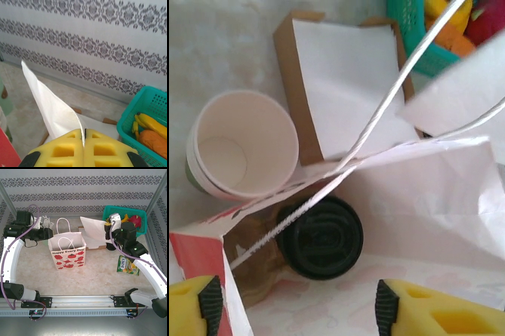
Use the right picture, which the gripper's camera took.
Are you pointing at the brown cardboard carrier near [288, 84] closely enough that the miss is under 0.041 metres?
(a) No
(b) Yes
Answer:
b
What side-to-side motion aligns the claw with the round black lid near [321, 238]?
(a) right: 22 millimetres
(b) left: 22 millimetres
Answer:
a
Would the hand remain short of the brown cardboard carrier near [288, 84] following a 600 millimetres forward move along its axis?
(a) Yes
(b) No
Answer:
b
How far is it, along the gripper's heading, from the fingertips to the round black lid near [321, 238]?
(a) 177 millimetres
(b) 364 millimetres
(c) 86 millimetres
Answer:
a
